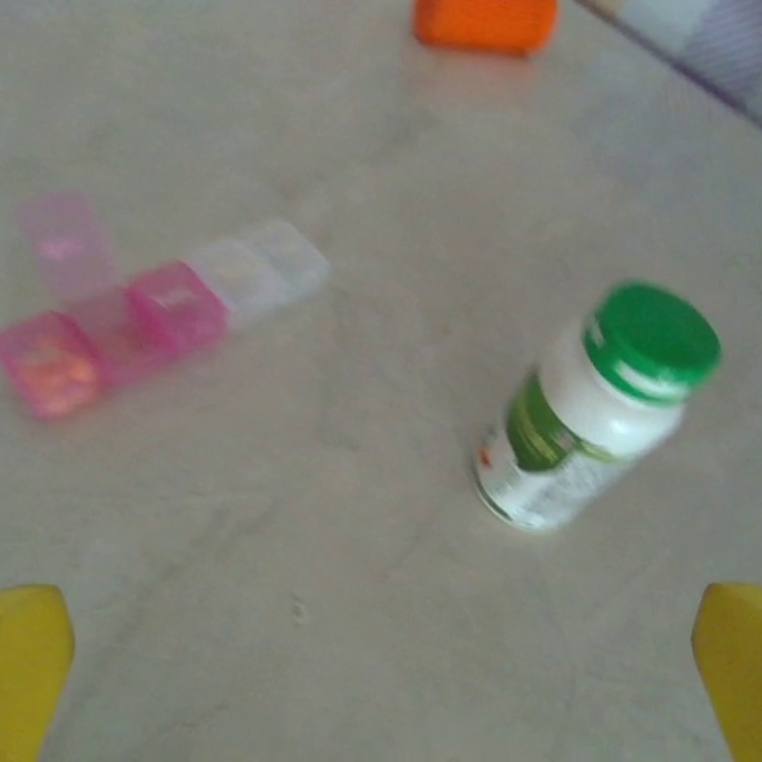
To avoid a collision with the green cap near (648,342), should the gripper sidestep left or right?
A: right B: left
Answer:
B
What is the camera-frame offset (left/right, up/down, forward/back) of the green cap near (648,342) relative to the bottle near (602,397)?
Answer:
right 0.4 inches, then up 0.7 inches, then back 0.3 inches
